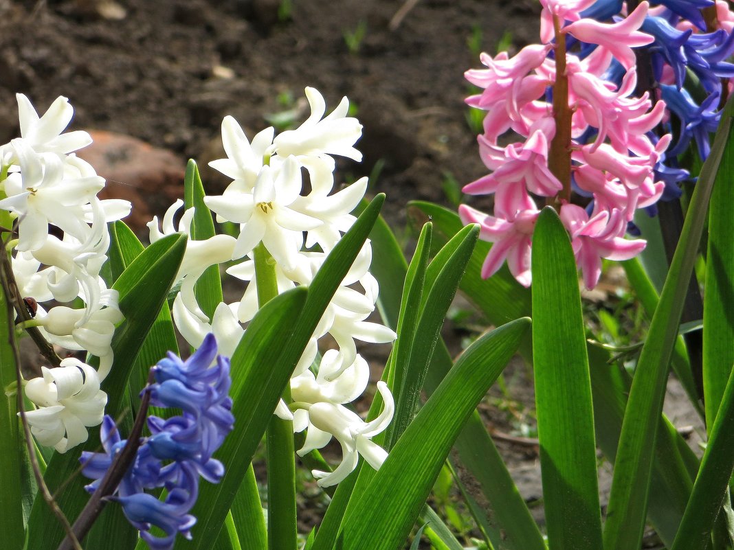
Q1. Where along the depth axis is the green leaf @ [407, 328], counting from the camera?
1. 152 mm 2. 263 mm 3. 458 mm
A1. 3

Q2. How far off is the green leaf blade @ [203, 233] from whoever took this picture?
1. 285 mm 2. 519 mm
A2. 2

Q3. If you stretched a string from the flower stalk @ [561, 122] straight to the green leaf blade @ [203, 233], how long would it be?
1. 236 mm 2. 342 mm 3. 163 mm
A3. 3

Q4. which is deeper the long green leaf @ [431, 323] or the flower stalk @ [561, 122]
1. the flower stalk 2. the long green leaf
A4. 1

